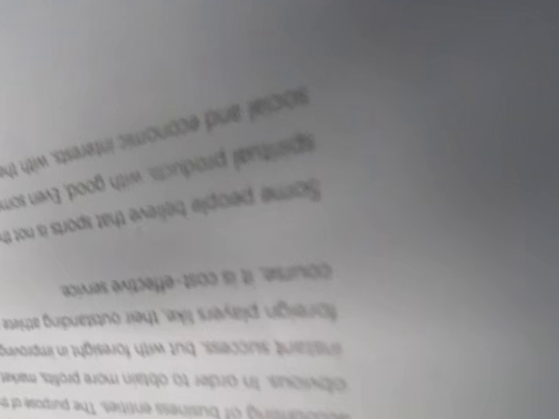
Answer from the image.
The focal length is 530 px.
Query: How far is the spot seen at column 173, row 155 located from the spot at column 441, row 292 (metres)? Roughly is fine. Tell me briefly.
Result: approx 0.05 meters
Query: Under 0.2 meters from the camera, the spot at column 441, row 292? Return a boolean.
Result: True
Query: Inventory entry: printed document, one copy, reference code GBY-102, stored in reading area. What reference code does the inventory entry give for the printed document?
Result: The reference code given is GBY-102.
Query: What's the camera's distance to the spot at column 534, row 102 (metres)? Roughly is fine. Tell me briefly.
Result: Estimated at 0.08 meters.
Query: please estimate depth for the spot seen at column 173, row 155
I need it in metres. Roughly is fine. Tell me briefly.
Result: 0.09 meters, roughly.
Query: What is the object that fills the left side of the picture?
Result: It is a pale sheet or page with dark printing on it.
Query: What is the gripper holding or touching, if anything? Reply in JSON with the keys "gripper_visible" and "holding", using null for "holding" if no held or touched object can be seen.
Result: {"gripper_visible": false, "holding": null}
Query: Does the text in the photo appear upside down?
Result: Yes, it does.
